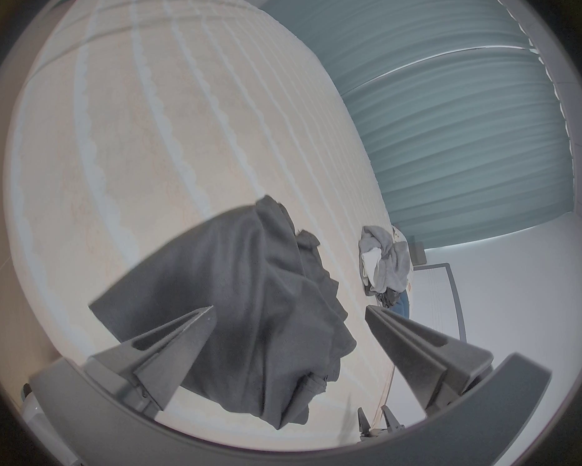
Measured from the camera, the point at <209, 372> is 10.2 centimetres away.
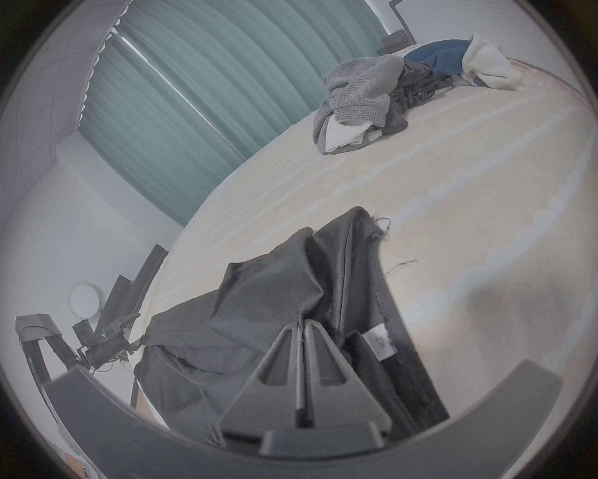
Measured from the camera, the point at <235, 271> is 18.7 centimetres away.
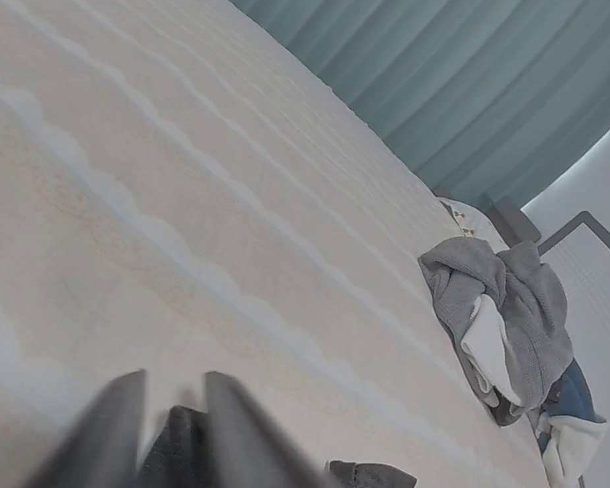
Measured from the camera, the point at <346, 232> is 30.4 centimetres away.
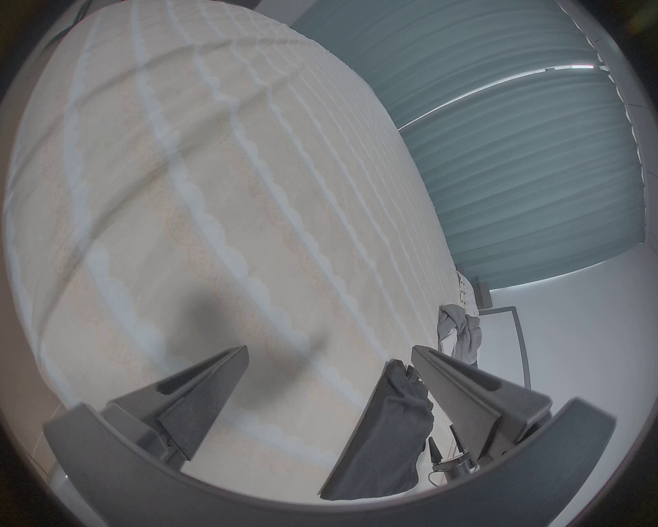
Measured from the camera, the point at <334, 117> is 29.5 centimetres away.
